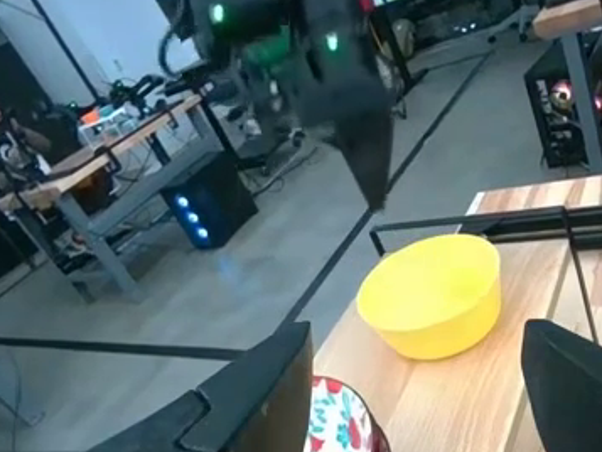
How far to go forward till I'm level with the yellow bowl seen at (430, 289)?
A) 29 in B) 12 in C) 19 in
B) 12 in
Does the ray from the fingers go within 2 in of the yellow bowl seen at (430, 289)?
A) Yes B) No
B) No
